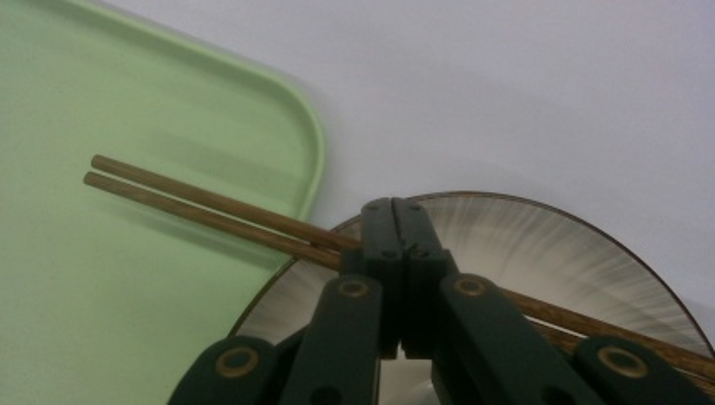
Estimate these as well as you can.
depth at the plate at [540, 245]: 5.4 in
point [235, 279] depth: 5.4 in
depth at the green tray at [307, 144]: 5.8 in
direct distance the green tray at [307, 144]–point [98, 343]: 4.2 in
